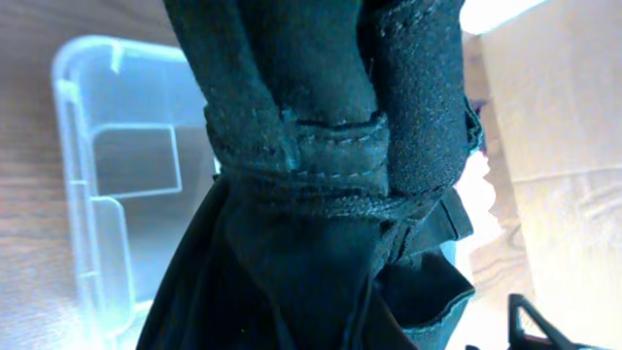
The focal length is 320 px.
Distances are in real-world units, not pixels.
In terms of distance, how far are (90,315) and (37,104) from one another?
0.209 meters

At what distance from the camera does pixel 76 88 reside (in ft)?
0.577

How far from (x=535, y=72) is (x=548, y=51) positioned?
0.177ft

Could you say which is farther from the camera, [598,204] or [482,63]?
[482,63]

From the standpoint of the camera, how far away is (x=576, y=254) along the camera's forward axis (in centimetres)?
77.7

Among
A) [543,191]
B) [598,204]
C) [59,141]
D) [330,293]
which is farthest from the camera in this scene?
[543,191]

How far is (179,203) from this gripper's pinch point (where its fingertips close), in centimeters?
26.2

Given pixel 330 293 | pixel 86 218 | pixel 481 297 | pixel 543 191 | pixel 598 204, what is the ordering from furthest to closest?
pixel 543 191 → pixel 598 204 → pixel 481 297 → pixel 86 218 → pixel 330 293

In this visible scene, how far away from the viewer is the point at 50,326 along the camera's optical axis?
25.3 centimetres

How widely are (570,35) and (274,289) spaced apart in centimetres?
98.3

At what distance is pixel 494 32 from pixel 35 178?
102.3 cm

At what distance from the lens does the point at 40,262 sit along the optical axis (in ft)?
0.840

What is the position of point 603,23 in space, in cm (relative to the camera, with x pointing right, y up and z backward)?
(64.4, 33.8, -69.7)

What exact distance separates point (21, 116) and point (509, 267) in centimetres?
92.2

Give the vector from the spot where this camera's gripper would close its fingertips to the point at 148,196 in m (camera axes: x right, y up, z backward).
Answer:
(-0.158, 0.013, -0.208)

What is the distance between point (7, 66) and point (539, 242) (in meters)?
1.062

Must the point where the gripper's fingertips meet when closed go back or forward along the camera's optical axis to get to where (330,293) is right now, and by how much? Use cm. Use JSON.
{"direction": "back", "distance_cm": 3.2}

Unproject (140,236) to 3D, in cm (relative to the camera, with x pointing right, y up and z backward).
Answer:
(-16.3, -5.7, -29.5)

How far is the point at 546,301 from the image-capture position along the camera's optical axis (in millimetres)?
834

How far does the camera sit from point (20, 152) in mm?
260

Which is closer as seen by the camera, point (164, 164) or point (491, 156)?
point (164, 164)

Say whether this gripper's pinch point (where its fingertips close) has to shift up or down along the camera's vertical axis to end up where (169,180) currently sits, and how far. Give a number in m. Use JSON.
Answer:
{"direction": "up", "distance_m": 0.029}

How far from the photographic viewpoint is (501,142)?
850 mm

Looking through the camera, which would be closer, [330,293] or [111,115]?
[330,293]

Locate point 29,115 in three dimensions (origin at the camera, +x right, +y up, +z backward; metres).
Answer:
(-0.243, 0.052, -0.267)

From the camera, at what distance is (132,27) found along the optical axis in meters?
0.328

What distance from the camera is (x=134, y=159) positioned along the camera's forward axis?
0.300m
